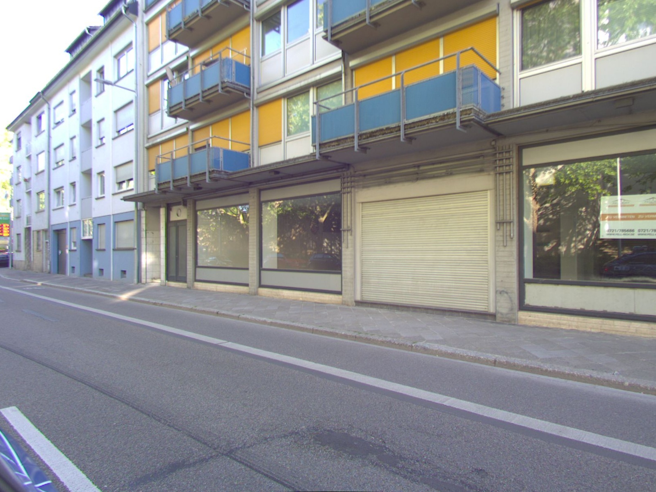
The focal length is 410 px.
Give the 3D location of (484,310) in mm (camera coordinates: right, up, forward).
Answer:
(3170, -1263, 8202)

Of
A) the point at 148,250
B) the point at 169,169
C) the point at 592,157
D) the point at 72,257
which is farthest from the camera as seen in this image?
the point at 72,257

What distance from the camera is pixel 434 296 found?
8976 millimetres

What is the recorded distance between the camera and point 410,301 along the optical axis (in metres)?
9.41

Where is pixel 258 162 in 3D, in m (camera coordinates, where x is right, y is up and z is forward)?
(-2.21, 2.62, 13.19)

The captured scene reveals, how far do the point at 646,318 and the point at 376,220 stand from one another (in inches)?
220

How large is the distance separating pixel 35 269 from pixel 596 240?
36321 millimetres

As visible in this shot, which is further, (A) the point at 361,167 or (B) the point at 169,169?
(B) the point at 169,169

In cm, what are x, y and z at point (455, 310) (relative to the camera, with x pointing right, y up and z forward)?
(268, -131, 856)

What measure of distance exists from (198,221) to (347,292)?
8108 millimetres

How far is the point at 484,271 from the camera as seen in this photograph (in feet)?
27.1

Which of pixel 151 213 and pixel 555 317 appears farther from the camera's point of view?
pixel 151 213

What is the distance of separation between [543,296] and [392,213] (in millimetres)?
3708

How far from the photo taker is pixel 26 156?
3458 cm

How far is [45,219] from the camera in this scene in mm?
29906

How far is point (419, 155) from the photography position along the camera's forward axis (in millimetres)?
9147

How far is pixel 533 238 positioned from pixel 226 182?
9084mm

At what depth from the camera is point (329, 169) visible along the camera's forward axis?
35.9 feet

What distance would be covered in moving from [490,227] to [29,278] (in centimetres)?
3097

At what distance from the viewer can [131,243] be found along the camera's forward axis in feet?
65.1

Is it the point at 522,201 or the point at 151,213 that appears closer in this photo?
the point at 522,201

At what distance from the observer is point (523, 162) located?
7.68 metres

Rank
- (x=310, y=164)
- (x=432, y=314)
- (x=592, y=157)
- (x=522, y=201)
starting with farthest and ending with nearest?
(x=310, y=164) > (x=432, y=314) > (x=522, y=201) > (x=592, y=157)
